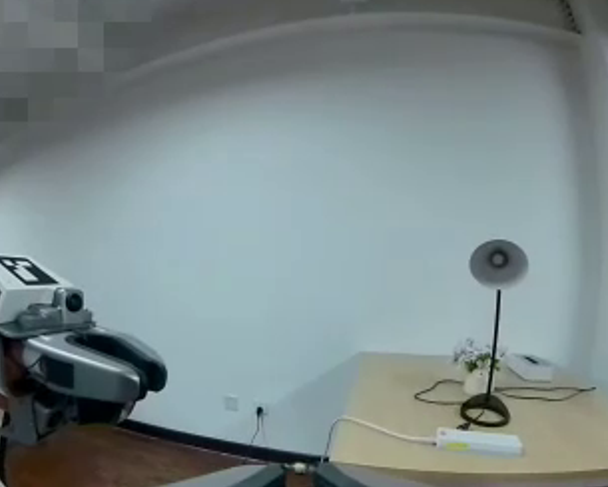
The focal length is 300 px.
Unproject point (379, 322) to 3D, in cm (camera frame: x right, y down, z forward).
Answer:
(38.7, 38.8, 146.1)

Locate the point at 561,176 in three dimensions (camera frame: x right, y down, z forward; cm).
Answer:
(129.1, -40.8, 130.6)

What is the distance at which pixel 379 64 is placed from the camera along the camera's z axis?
1.573 metres

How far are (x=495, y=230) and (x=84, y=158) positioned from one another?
2.699 metres

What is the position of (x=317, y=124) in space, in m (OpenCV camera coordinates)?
(0.074, -0.634, 1.621)

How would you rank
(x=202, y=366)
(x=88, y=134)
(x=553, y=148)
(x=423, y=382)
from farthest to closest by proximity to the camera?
(x=88, y=134)
(x=202, y=366)
(x=553, y=148)
(x=423, y=382)

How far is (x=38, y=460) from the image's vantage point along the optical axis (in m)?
1.237

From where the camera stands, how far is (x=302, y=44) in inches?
66.40

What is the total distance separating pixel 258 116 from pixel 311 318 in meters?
1.158

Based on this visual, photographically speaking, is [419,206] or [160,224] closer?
[419,206]

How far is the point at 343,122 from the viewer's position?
1.590 metres

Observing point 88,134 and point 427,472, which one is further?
point 88,134

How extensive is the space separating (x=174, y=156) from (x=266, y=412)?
5.416 ft

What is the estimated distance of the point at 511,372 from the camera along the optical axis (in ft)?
3.473

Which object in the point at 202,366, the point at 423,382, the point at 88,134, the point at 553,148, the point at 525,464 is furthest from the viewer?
the point at 88,134

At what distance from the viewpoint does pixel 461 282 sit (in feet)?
4.546

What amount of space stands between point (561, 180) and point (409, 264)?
3.008 ft

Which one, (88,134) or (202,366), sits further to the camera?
(88,134)

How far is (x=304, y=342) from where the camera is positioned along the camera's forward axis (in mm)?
1540

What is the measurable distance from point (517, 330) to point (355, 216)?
1.002 meters

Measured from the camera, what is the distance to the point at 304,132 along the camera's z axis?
64.40 inches

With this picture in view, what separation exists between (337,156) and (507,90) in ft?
3.187

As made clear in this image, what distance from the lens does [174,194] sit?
1.789 metres
